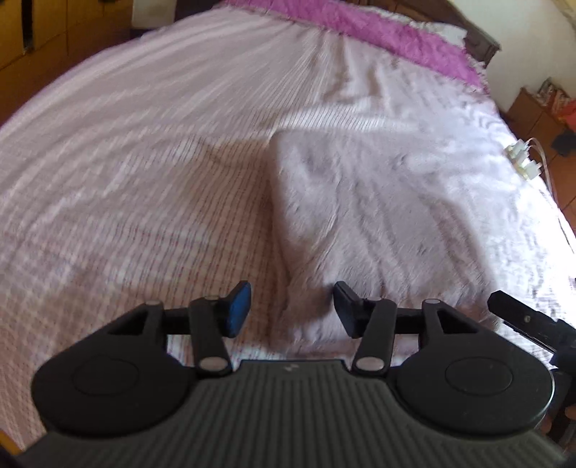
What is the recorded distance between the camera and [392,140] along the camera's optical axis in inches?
16.91

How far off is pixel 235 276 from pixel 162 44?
62.2 cm

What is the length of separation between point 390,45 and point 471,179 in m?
1.152

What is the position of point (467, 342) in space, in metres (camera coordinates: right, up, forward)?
(0.051, -0.035, 0.060)

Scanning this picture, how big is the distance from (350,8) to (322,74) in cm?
102.1

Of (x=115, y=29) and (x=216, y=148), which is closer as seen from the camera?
(x=216, y=148)

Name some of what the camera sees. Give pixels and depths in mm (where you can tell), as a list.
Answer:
- pink cable-knit garment (367,223)
- checked bedsheet (126,180): 231 mm

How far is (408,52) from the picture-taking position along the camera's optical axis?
1191mm

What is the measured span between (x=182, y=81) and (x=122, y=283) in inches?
14.41

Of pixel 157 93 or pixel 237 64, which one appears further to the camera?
pixel 237 64

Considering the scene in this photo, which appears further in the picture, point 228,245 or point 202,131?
point 202,131

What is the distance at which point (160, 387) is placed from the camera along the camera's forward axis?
0.159ft

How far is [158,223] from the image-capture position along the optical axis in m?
0.210

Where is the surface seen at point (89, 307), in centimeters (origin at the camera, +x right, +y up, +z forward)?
(-14.8, -6.3, 14.8)

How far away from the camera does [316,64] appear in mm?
626

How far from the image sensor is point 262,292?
7.76 inches

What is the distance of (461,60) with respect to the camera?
4.381ft

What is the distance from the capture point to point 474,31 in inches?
52.87
